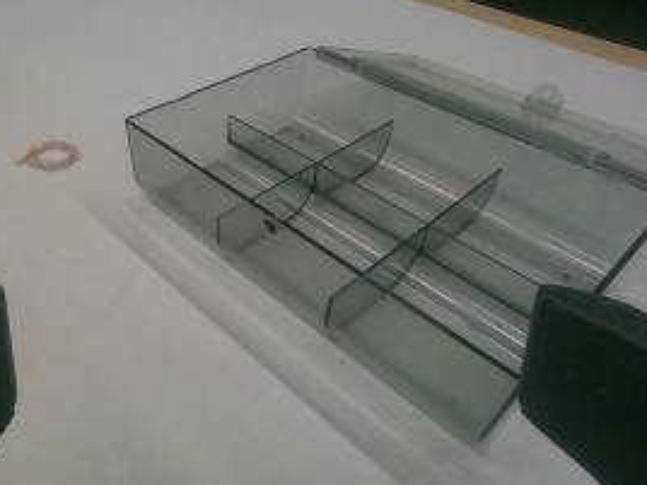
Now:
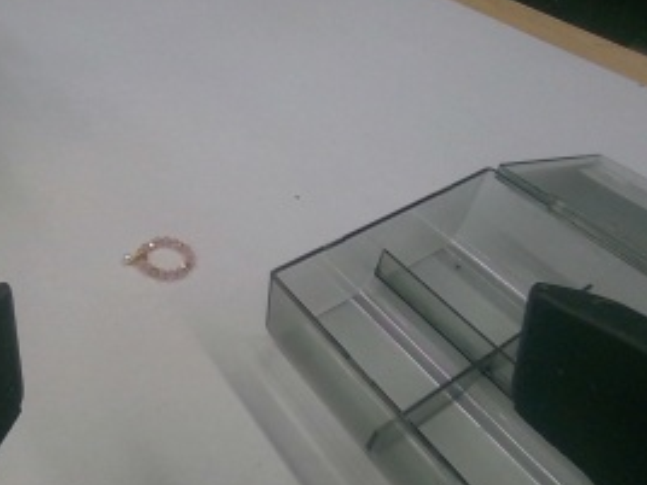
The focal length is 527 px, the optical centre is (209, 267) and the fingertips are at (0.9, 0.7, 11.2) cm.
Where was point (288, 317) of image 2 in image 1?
[148, 154]
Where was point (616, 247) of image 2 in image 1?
[409, 89]
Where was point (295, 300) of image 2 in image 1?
[151, 137]
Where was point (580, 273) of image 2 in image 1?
[385, 116]
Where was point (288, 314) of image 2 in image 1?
[147, 150]
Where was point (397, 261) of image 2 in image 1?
[245, 124]
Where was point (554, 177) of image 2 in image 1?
[364, 56]
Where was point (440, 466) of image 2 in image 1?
[256, 210]
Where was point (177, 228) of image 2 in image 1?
[61, 134]
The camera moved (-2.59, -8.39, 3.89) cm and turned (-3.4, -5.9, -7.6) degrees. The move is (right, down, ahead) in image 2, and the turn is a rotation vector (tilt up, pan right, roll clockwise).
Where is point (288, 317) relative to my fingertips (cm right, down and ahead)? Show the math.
Match in image 1: (148, 154)
Lens distortion: small
With the camera's turn undone = (148, 154) rotated by (3.4, 5.9, 7.6) degrees = (220, 118)
Parallax in y = 118 − 317 = -199 px
Pixels from centre = 118 − 267 = -149 px
Depth = (focal length × move down − pixels from centre × move ahead) ÷ parallax = (527 × (-8.39) − (-149) × 3.89) ÷ (-199) = (-4421.53 − (-579.61)) ÷ (-199) = -3841.92 ÷ (-199) = 19.3 cm
Right of the camera = (x − centre x) × depth ÷ focal length = (288 − 209) × 19.3 ÷ 527 = 2.9 cm
Down from the camera = (y − centre y) × depth ÷ focal length = (317 − 267) × 19.3 ÷ 527 = 1.8 cm
Offset = (right, down, depth) − fingertips = (2.9, 1.8, 19.3) − (0.9, 0.7, 11.2) = (2.0, 1.1, 8.1) cm
Would the fingertips close on that exact spot? no
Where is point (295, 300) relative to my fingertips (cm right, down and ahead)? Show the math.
Match in image 1: (151, 137)
Lens distortion: small
With the camera's turn undone = (151, 137) rotated by (3.4, 5.9, 7.6) degrees = (225, 101)
Parallax in y = 101 − 300 = -199 px
Pixels from centre = 101 − 267 = -166 px
Depth = (focal length × move down − pixels from centre × move ahead) ÷ parallax = (527 × (-8.39) − (-166) × 3.89) ÷ (-199) = (-4421.53 − (-645.74)) ÷ (-199) = -3775.79 ÷ (-199) = 19.0 cm
Right of the camera = (x − centre x) × depth ÷ focal length = (295 − 209) × 19.0 ÷ 527 = 3.1 cm
Down from the camera = (y − centre y) × depth ÷ focal length = (300 − 267) × 19.0 ÷ 527 = 1.2 cm
Offset = (right, down, depth) − fingertips = (3.1, 1.2, 19.0) − (0.9, 0.7, 11.2) = (2.2, 0.5, 7.8) cm
Would the fingertips close on that exact spot? no
